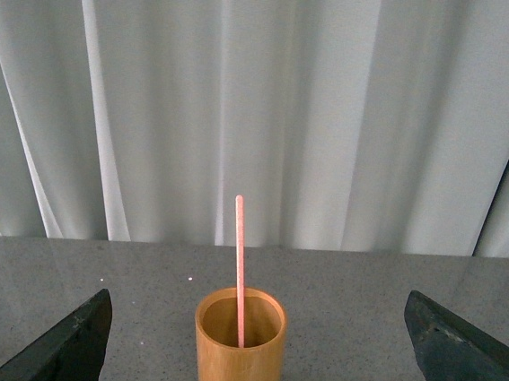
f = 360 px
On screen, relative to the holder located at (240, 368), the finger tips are higher.
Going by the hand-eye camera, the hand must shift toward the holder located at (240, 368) down.
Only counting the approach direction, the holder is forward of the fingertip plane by 117 mm.
